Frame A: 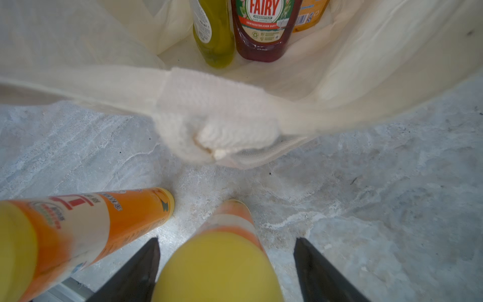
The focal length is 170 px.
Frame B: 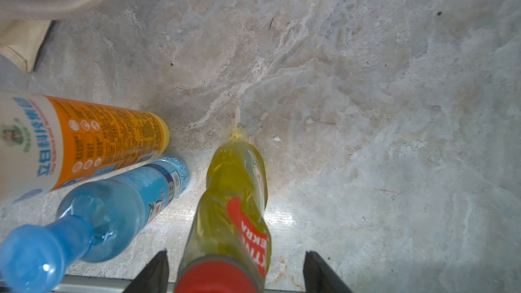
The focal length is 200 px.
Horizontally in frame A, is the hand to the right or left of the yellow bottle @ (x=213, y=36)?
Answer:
right
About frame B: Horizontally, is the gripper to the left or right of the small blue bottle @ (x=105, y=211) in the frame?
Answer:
right
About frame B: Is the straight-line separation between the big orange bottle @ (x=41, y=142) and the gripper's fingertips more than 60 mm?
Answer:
yes
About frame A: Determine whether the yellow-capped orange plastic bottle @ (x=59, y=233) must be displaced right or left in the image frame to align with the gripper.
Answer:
right
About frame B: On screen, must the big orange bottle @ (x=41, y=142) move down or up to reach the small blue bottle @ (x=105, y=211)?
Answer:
down
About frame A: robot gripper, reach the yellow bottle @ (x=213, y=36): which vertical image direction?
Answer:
up
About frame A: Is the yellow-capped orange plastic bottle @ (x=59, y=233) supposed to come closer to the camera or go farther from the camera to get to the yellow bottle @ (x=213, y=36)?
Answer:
farther
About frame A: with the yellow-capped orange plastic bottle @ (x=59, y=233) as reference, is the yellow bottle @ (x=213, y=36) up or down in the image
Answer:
up
